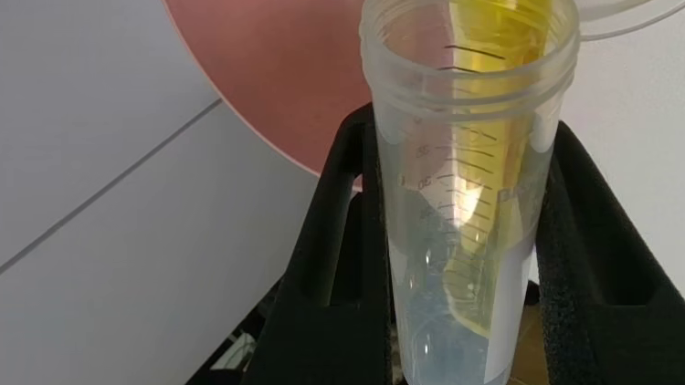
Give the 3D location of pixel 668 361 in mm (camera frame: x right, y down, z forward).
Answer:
(38, 20, 67)

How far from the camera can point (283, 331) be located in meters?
0.078

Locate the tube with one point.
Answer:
(458, 205)

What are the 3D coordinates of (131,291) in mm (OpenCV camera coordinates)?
(-166, 78, 496)

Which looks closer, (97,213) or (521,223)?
(521,223)

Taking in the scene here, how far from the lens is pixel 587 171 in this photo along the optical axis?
97 millimetres

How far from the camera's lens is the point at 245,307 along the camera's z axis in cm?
72.4

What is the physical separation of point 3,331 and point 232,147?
0.668ft

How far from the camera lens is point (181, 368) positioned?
0.660 meters

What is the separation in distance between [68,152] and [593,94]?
29.3 centimetres

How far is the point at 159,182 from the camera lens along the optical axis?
0.448 meters

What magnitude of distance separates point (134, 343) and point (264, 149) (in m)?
0.204

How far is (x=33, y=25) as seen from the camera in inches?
11.65

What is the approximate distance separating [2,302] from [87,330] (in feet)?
0.324

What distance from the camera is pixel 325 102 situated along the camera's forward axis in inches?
11.23

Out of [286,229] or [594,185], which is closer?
[594,185]

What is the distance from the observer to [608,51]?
0.751ft

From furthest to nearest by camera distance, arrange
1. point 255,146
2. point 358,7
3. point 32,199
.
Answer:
point 255,146, point 32,199, point 358,7
